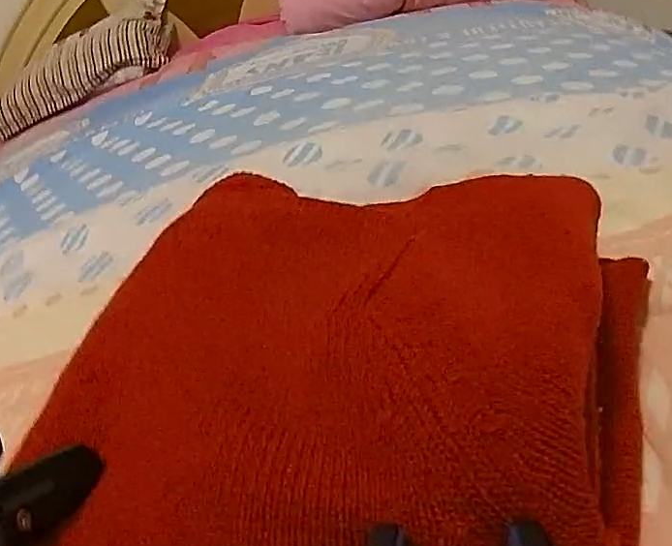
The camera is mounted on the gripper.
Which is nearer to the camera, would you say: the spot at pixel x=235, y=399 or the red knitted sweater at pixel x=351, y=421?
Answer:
The red knitted sweater at pixel x=351, y=421.
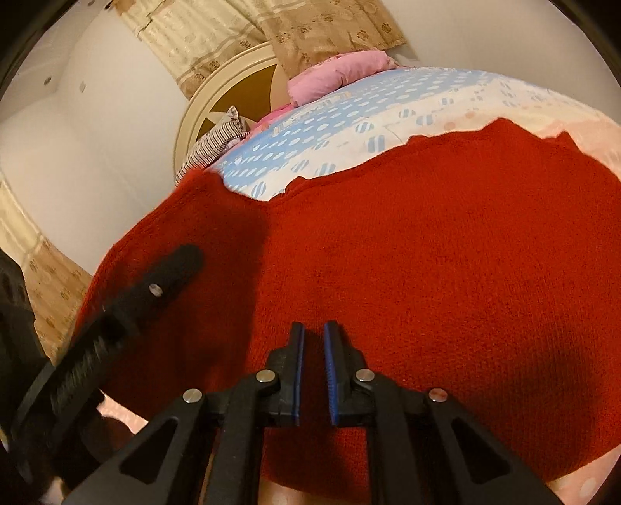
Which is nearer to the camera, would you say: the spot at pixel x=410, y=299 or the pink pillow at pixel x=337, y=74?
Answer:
The spot at pixel x=410, y=299.
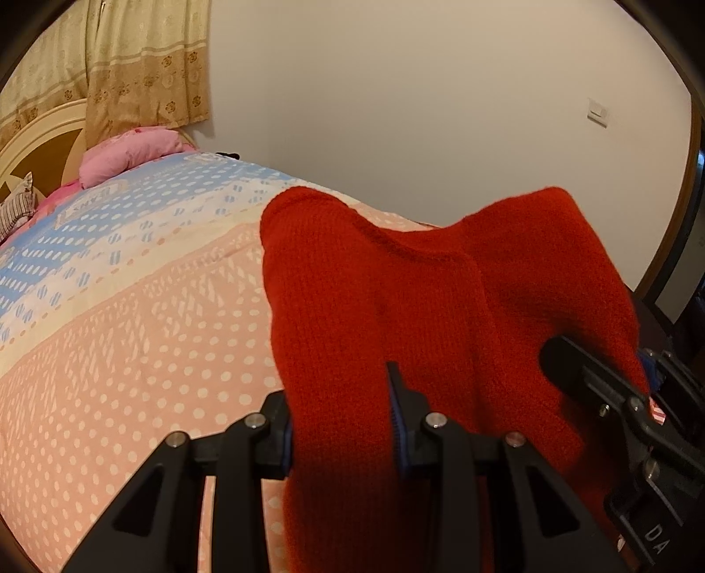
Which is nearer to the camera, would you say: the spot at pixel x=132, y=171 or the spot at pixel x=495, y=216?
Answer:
The spot at pixel x=495, y=216.
